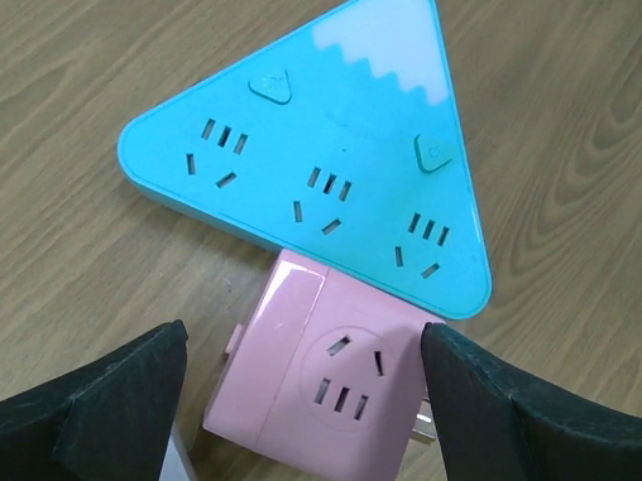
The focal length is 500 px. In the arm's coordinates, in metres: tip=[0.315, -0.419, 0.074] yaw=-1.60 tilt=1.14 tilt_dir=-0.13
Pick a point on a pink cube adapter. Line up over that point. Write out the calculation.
Pink cube adapter: at (320, 385)
Where the gripper would land: (303, 331)
Offset right in the image ≈ 0.004 m
Offset up in the image ≈ -0.017 m
Image right, in the arm's axes = (cos(yaw), sin(yaw)) = (cos(-1.60), sin(-1.60)) = (-0.029, -1.000)
Image up, in the arm's axes = (-sin(yaw), cos(yaw)) = (1.000, -0.029)
Move = offset right × image right + offset up × image up = 0.004 × (-0.029, -1.000) + (-0.017) × (1.000, -0.029) = (-0.017, -0.004) m
Goal = tip + move = (0.315, -0.419) + (-0.017, -0.004) = (0.298, -0.423) m
Length of the move = √((-0.017)² + (-0.004)²) = 0.017 m
Lined up before moving (within 0.02 m)? 0.017 < 0.02, so yes
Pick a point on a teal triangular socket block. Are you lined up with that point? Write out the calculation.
Teal triangular socket block: at (320, 157)
Where the gripper would land: (303, 331)
Offset right in the image ≈ 0.009 m
Offset up in the image ≈ 0.066 m
Image right, in the arm's axes = (cos(yaw), sin(yaw)) = (cos(-1.60), sin(-1.60)) = (-0.029, -1.000)
Image up, in the arm's axes = (-sin(yaw), cos(yaw)) = (1.000, -0.029)
Move = offset right × image right + offset up × image up = 0.009 × (-0.029, -1.000) + 0.066 × (1.000, -0.029) = (0.066, -0.011) m
Goal = tip + move = (0.315, -0.419) + (0.066, -0.011) = (0.381, -0.430) m
Length of the move = √(0.066² + (-0.011)²) = 0.067 m
Lined up (within 0.02 m)? 0.067 ≥ 0.02, so no
